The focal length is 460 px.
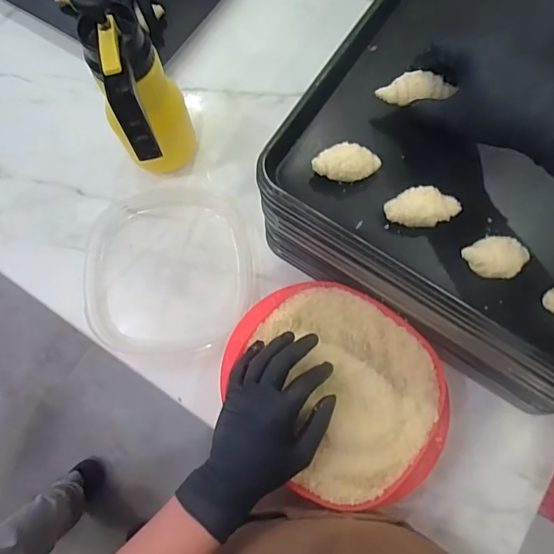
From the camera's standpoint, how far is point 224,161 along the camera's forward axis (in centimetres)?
65.5

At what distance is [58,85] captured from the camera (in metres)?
0.698

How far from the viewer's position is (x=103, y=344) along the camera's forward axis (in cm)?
57.6

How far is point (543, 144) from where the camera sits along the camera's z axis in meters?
0.341

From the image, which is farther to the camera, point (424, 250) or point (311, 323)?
point (311, 323)

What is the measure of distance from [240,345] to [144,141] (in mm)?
244

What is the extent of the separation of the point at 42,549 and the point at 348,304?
3.467 ft

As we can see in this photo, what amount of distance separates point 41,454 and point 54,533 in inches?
15.43

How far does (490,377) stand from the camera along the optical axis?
501 millimetres

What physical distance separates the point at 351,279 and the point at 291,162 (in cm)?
14.3

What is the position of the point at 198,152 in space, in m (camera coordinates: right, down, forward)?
(-0.115, -0.182, 0.659)

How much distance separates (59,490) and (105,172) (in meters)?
1.035

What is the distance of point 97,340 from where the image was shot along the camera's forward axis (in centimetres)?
57.8

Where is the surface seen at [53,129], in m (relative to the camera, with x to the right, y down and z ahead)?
(-0.334, -0.220, 0.668)

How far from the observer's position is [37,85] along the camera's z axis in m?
0.699

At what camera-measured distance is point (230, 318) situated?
58.6cm

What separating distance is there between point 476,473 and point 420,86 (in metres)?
0.443

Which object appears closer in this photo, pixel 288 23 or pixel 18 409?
pixel 288 23

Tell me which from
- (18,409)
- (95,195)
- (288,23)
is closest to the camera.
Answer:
(95,195)

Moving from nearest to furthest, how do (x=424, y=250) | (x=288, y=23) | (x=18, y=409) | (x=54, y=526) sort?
1. (x=424, y=250)
2. (x=288, y=23)
3. (x=54, y=526)
4. (x=18, y=409)

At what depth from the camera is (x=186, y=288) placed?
0.607 m

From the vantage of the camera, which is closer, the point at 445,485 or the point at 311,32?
the point at 445,485

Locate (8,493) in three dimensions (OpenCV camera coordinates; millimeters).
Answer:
(-858, 691, 1481)
